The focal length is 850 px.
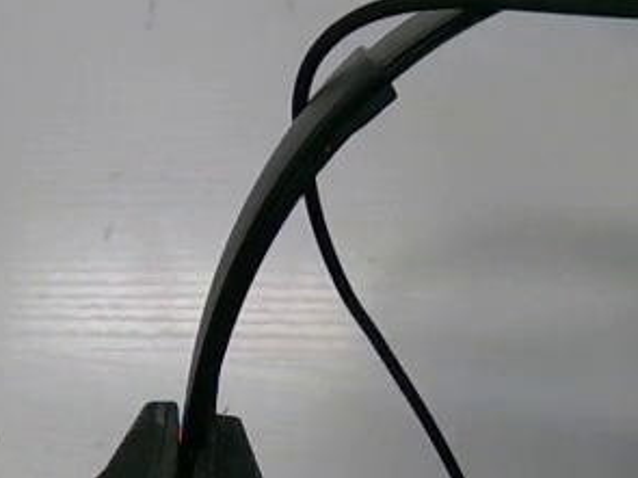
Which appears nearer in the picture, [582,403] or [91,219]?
[582,403]

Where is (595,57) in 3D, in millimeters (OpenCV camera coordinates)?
(113, -74, 375)

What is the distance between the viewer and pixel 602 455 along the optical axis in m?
0.35

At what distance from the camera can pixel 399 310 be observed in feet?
1.21

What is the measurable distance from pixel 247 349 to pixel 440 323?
84 mm

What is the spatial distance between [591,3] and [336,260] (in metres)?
0.27

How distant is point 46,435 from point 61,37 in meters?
0.19

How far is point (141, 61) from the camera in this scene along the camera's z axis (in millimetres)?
394

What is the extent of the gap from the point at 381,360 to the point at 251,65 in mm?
143

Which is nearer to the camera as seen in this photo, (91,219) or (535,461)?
(535,461)

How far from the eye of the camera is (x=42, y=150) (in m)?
0.39

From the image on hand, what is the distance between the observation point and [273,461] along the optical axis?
0.36m

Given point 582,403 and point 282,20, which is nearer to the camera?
point 582,403

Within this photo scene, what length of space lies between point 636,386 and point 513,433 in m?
0.05

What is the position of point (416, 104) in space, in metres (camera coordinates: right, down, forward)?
(0.041, -0.057, 0.379)

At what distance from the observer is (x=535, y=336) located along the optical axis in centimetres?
36.2

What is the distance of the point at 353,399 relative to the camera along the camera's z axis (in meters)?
0.37

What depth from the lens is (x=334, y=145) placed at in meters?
0.11

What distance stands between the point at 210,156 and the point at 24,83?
0.322ft

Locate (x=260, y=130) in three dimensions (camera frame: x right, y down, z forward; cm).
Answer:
(-2.7, -4.7, 38.4)

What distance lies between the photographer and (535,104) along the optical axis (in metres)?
0.38
